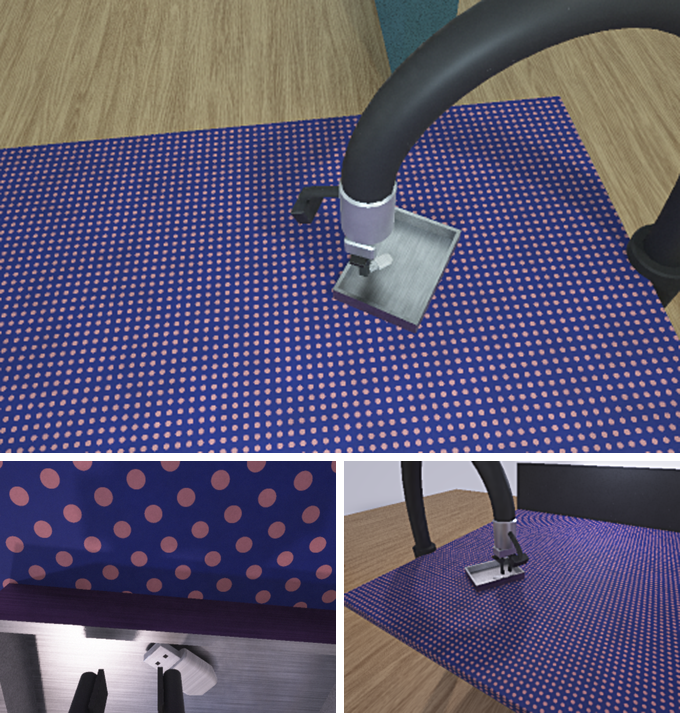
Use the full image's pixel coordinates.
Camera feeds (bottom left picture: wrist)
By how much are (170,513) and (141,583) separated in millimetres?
31

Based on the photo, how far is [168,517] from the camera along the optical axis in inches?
3.70

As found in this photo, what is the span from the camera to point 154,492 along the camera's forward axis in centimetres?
9.0

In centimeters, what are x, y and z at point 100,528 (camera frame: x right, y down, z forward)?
(-2.5, -2.2, 9.5)

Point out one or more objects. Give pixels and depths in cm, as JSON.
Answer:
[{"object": "plug", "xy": [186, 663], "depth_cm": 11.3}]

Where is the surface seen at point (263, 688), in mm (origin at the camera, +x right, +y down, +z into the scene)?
(49, 52, 133)

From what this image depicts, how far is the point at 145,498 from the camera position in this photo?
0.297ft

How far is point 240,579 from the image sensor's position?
4.21 inches

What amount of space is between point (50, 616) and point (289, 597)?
9.7 centimetres

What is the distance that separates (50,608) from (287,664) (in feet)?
0.363

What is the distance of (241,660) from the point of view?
0.124m

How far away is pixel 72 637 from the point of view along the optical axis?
4.50 inches

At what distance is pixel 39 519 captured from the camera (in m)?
0.093

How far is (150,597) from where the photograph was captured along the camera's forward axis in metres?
0.107
